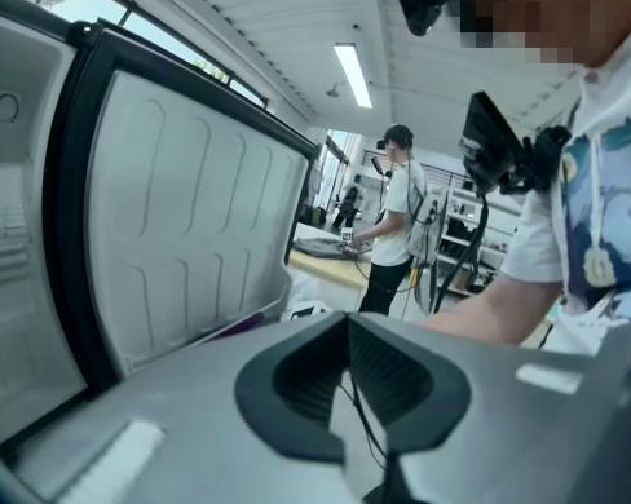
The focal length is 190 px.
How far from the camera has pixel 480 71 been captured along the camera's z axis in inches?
40.18

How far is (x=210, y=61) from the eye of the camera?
5.834 feet

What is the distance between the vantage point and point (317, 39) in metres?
1.43

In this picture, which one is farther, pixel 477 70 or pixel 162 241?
pixel 477 70

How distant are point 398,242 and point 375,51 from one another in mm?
1937

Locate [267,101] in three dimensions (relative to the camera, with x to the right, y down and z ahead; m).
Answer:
(-0.972, -2.671, 2.898)

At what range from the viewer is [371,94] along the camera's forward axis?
7.501 ft

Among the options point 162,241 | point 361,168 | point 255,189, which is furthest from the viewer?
point 361,168

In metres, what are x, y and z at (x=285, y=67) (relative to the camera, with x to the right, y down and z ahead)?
(-0.564, -2.717, 2.170)

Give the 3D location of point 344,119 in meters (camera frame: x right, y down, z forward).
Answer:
(0.536, -2.699, 3.384)

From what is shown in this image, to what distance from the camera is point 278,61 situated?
2036 millimetres

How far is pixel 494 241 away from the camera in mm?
2879

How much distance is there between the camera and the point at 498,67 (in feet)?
2.76

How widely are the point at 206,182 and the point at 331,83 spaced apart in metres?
3.29

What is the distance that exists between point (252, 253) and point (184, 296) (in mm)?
116

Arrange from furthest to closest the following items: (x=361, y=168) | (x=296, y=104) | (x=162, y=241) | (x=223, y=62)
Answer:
1. (x=361, y=168)
2. (x=296, y=104)
3. (x=223, y=62)
4. (x=162, y=241)

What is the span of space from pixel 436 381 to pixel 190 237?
10.20 inches

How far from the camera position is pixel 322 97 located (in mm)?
2856

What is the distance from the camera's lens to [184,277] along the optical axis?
0.760ft

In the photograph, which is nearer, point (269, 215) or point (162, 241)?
point (162, 241)

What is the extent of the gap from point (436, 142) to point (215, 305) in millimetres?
4262

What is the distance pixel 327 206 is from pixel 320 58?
9.264 feet
